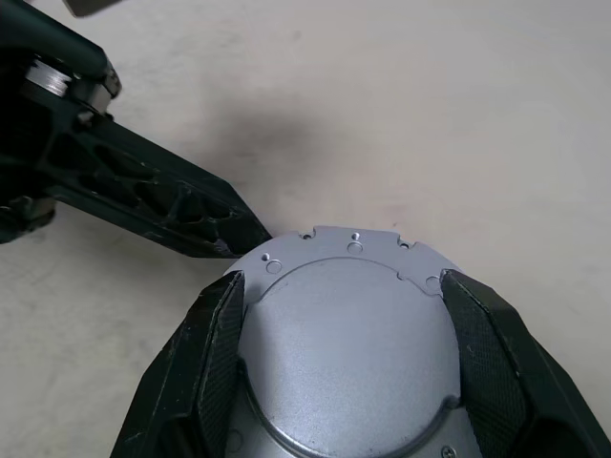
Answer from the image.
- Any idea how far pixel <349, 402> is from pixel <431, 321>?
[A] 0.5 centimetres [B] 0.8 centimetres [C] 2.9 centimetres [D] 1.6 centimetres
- C
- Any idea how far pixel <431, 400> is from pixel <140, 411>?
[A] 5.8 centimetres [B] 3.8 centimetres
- A
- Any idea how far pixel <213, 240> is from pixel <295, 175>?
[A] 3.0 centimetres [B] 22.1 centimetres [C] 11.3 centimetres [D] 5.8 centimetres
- D
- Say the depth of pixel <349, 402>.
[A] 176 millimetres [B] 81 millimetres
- B
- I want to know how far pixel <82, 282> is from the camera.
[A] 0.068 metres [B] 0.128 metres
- B
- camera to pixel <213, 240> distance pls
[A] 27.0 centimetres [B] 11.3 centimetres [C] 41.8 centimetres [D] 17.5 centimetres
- B
